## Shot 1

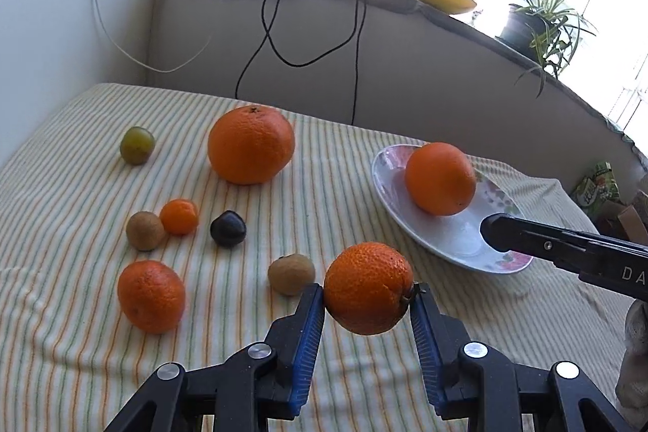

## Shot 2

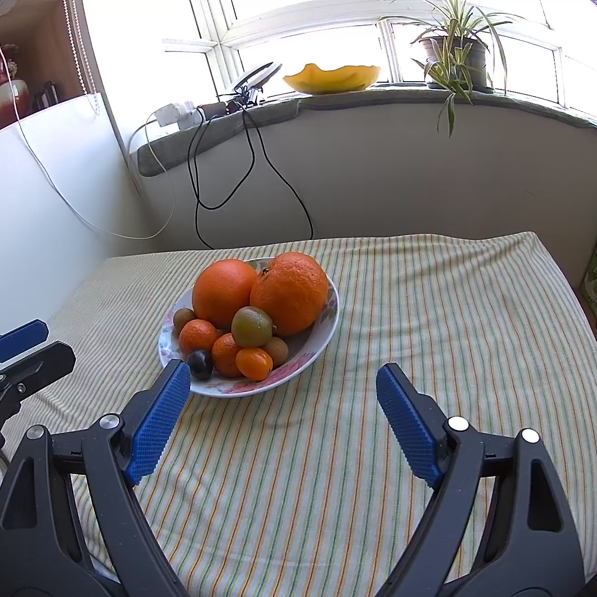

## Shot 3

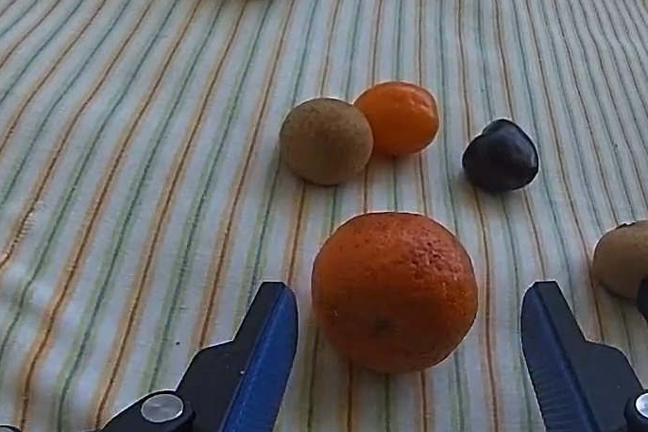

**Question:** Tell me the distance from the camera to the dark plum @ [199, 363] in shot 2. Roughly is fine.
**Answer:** Approximately 22 cm.

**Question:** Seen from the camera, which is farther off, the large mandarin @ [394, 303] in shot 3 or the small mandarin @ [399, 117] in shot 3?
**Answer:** The farther one is the small mandarin.

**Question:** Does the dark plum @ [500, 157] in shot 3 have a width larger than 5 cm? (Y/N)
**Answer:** N.

